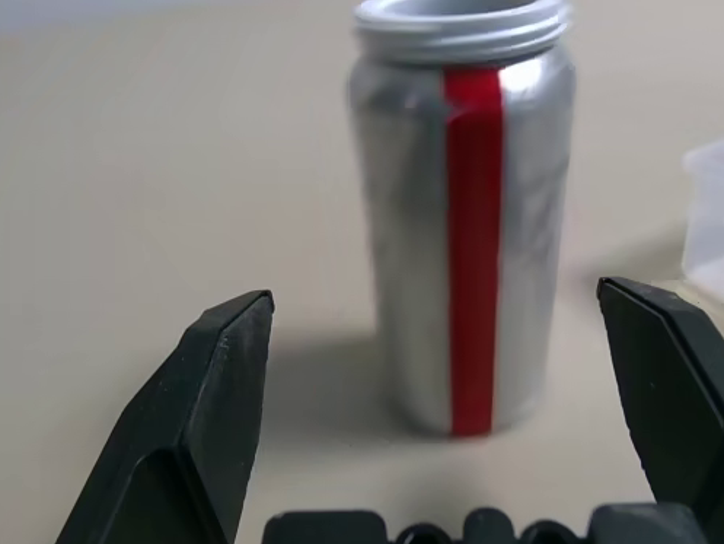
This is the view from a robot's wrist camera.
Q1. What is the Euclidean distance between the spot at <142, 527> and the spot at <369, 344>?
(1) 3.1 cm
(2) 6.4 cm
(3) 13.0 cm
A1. 3

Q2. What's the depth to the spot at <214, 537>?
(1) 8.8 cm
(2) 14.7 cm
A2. 1

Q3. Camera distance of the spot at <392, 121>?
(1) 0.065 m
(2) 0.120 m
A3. 2

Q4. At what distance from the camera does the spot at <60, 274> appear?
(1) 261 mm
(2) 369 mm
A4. 1

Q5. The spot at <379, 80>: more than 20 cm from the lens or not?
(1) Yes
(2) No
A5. 2

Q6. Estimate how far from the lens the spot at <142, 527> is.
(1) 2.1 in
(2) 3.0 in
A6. 2

